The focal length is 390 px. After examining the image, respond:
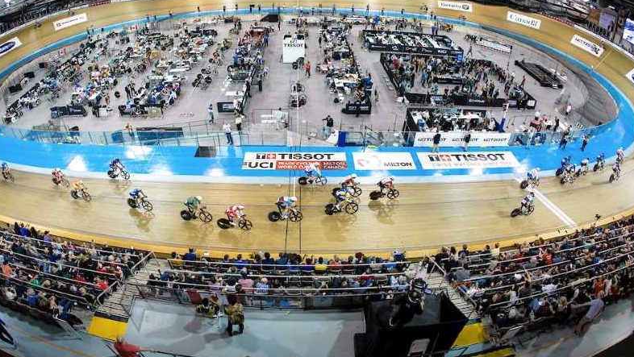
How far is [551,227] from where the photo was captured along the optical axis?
14941mm

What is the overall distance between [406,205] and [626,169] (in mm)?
11234

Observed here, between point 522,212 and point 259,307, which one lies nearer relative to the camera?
point 259,307

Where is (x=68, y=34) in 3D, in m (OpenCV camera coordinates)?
(-24.77, -14.36, 36.34)

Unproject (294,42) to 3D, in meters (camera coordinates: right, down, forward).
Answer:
(-1.57, -9.48, 26.41)

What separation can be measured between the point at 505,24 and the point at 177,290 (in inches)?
1687

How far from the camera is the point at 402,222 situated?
14.7m

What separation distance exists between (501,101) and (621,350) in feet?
86.5

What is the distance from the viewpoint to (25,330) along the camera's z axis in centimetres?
788

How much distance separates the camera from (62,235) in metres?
13.3

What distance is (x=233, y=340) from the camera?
8.07 m

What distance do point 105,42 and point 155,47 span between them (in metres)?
5.59

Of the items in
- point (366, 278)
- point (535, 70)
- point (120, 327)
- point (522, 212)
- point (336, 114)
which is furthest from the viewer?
point (535, 70)

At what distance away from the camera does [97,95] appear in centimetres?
2546

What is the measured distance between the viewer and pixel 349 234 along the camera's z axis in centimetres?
1405

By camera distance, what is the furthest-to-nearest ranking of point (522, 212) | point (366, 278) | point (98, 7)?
point (98, 7) > point (522, 212) > point (366, 278)

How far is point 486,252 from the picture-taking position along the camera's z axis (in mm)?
12280

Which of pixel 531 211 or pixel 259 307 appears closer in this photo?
pixel 259 307

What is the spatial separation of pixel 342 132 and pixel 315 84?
11563mm

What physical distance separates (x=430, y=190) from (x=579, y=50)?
87.1ft

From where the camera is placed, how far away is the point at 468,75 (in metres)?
31.5

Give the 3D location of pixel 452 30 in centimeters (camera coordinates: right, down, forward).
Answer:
(1472, -1620, 4250)

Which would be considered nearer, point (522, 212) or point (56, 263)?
point (56, 263)
